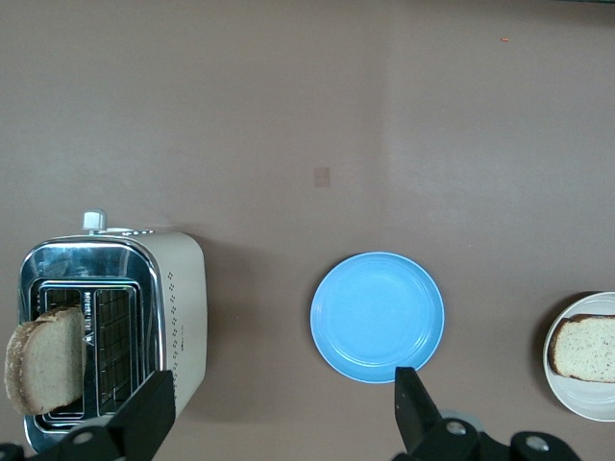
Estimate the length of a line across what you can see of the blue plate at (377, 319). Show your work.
True size ≈ 19.8 cm
Edges: (317, 345), (437, 287)
Apparent size = √((437 − 317)² + (345 − 287)²) = 133 px
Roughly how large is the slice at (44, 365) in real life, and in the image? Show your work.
True size ≈ 9.8 cm
Edges: (44, 313), (44, 412)
Apparent size = 412 − 313 = 99 px
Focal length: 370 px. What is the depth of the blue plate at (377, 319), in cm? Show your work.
Distance from the camera = focal length × true size ÷ apparent size = 370 × 19.8 ÷ 133 = 55.1 cm
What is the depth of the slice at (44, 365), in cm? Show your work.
Distance from the camera = focal length × true size ÷ apparent size = 370 × 9.8 ÷ 99 = 36.6 cm
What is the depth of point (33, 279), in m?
0.391
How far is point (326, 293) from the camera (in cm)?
56.1
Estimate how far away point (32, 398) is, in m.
0.359
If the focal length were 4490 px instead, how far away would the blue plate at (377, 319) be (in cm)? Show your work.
Distance from the camera = focal length × true size ÷ apparent size = 4490 × 19.8 ÷ 133 = 668.4 cm
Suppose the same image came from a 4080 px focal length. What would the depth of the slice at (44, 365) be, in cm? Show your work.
Distance from the camera = focal length × true size ÷ apparent size = 4080 × 9.8 ÷ 99 = 403.9 cm
